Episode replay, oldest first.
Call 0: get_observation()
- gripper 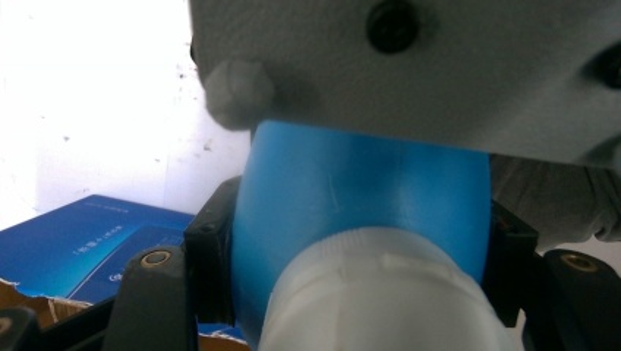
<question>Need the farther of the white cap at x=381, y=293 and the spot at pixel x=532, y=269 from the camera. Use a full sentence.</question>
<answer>Between the white cap at x=381, y=293 and the spot at pixel x=532, y=269, the object deeper in the scene is the spot at pixel x=532, y=269.</answer>
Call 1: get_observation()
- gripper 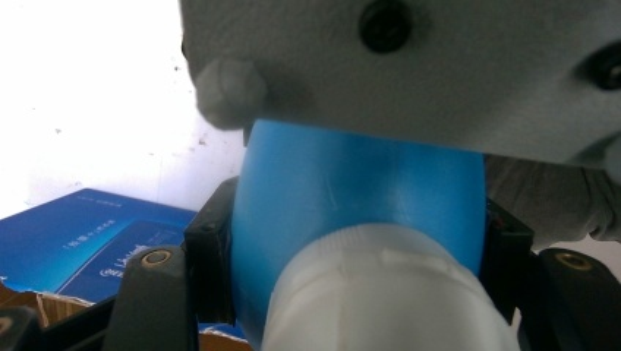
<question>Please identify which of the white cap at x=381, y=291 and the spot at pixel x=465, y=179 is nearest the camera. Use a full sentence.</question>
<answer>For the white cap at x=381, y=291 versus the spot at pixel x=465, y=179, closer to the camera is the white cap at x=381, y=291.</answer>
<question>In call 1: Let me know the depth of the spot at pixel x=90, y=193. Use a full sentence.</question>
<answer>The depth of the spot at pixel x=90, y=193 is 33.9 cm.</answer>
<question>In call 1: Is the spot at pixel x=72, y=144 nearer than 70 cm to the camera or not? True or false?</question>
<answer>true</answer>
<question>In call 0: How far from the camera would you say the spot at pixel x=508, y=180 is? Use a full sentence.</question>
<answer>The spot at pixel x=508, y=180 has a depth from the camera of 43.0 cm.</answer>
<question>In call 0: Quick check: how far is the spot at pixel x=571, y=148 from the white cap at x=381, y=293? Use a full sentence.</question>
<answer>Going straight from the spot at pixel x=571, y=148 to the white cap at x=381, y=293 covers 3.8 cm.</answer>
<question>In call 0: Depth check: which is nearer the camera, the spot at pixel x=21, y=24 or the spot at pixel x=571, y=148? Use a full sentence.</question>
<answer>Between the spot at pixel x=21, y=24 and the spot at pixel x=571, y=148, the one that comes first in depth is the spot at pixel x=571, y=148.</answer>
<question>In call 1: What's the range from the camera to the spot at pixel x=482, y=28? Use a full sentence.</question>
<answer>The distance between the lens and the spot at pixel x=482, y=28 is 3.9 cm.</answer>
